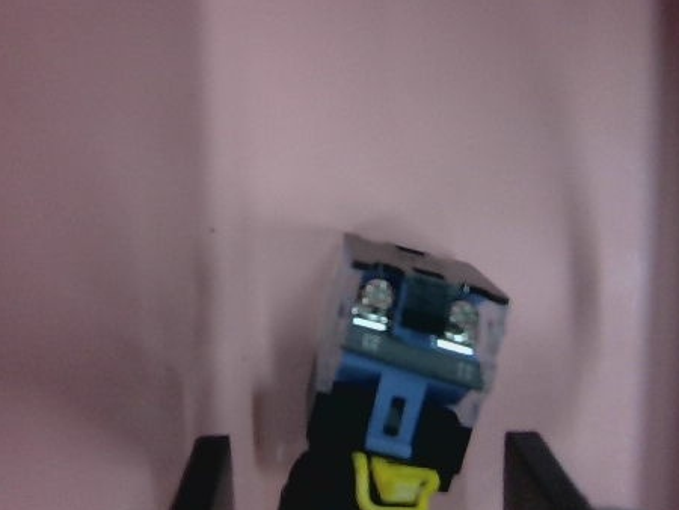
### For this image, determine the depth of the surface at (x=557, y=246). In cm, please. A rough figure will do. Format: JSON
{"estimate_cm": 16}

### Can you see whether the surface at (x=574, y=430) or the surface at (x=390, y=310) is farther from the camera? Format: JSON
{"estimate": "surface at (x=574, y=430)"}

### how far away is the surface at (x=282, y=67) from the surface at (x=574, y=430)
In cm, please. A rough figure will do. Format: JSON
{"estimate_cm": 11}

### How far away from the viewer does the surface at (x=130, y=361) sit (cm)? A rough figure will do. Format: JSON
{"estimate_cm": 16}

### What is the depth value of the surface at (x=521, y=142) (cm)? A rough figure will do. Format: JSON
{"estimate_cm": 16}

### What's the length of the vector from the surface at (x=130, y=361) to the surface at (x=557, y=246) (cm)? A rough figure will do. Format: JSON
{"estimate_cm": 10}

